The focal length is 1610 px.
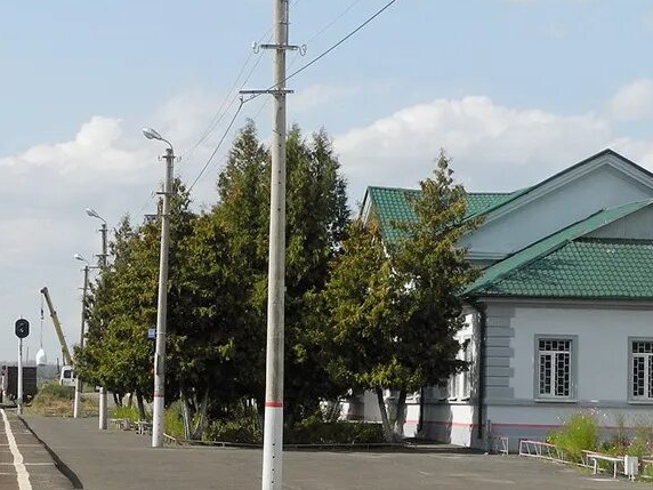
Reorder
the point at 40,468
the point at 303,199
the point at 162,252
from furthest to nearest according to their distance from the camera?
the point at 303,199
the point at 162,252
the point at 40,468

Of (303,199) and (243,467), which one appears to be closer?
(243,467)

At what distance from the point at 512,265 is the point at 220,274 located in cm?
802

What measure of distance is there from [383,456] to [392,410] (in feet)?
21.7

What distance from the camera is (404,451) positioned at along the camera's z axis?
39.5 meters

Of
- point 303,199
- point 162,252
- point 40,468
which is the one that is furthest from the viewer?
point 303,199

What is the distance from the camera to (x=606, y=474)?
101 ft

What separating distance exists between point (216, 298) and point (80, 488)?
61.5 ft

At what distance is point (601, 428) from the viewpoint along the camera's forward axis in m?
40.4

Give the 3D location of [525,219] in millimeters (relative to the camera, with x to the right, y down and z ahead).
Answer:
(6019, -757, 49056)

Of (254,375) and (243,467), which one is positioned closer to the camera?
(243,467)

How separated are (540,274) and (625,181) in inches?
341

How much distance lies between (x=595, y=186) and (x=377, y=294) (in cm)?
1260

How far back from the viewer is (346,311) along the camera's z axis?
131 feet

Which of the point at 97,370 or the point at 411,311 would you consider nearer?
the point at 411,311

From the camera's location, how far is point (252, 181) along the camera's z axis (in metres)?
46.6

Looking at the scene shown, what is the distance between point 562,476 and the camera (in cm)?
2928

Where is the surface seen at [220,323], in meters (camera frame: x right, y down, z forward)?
(-2.75, 2.05, 41.83)

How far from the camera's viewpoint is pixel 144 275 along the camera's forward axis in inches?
1722

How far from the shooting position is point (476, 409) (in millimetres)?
41669

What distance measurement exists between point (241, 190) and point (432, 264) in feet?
27.0

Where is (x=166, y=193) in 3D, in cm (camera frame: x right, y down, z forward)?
(-399, -128, 3991)

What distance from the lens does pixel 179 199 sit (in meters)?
46.2
